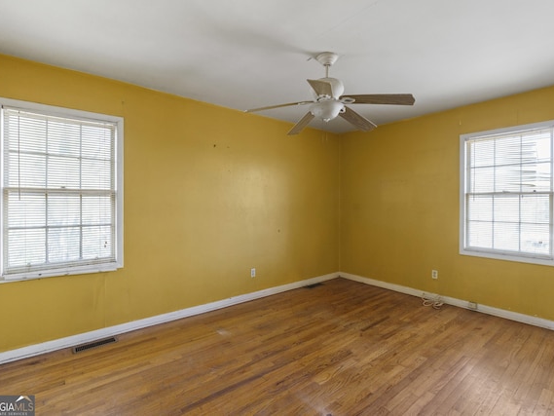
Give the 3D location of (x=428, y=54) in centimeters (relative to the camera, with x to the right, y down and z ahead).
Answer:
(131, -132, 243)

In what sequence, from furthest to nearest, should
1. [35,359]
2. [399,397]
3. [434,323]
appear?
[434,323] → [35,359] → [399,397]

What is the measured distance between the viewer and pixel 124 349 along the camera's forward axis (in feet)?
9.06

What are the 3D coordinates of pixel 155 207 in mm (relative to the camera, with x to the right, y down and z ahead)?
(-1399, -10, 3337)

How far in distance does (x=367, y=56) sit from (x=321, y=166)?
2.68m

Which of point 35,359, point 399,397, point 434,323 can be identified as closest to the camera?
point 399,397

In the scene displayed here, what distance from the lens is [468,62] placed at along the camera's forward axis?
8.45ft

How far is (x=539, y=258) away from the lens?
316cm

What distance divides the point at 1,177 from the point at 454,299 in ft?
17.1

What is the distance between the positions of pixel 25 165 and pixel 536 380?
4681 mm

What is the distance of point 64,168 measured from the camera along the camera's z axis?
9.30 feet

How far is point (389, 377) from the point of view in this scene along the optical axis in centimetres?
226

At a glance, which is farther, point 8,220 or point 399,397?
point 8,220

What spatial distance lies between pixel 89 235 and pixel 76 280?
1.47 ft

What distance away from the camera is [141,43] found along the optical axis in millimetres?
2333

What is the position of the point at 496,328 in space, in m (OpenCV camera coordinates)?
(2.43, 1.34, 3.11)

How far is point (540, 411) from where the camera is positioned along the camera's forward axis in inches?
73.8

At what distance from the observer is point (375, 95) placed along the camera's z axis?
7.21ft

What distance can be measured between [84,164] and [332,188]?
12.4 ft

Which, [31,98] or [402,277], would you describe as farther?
[402,277]

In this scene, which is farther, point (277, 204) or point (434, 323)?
point (277, 204)

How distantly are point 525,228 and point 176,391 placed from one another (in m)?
3.98

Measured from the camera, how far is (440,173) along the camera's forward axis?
3995mm
